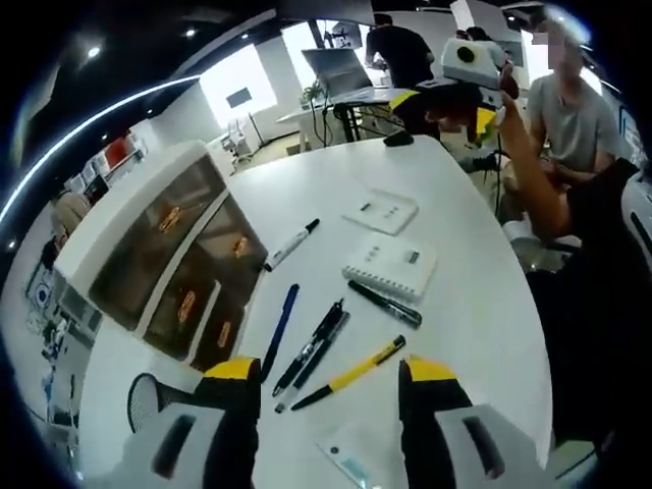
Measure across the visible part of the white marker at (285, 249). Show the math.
Actual size ≈ 12.4 cm
Opposite edges: (265, 269), (317, 219)
Size in pixels = √((317 - 265)² + (269 - 219)²) = 72 px
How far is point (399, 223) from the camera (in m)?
0.312
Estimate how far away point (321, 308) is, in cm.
26.3
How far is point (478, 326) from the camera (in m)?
0.185
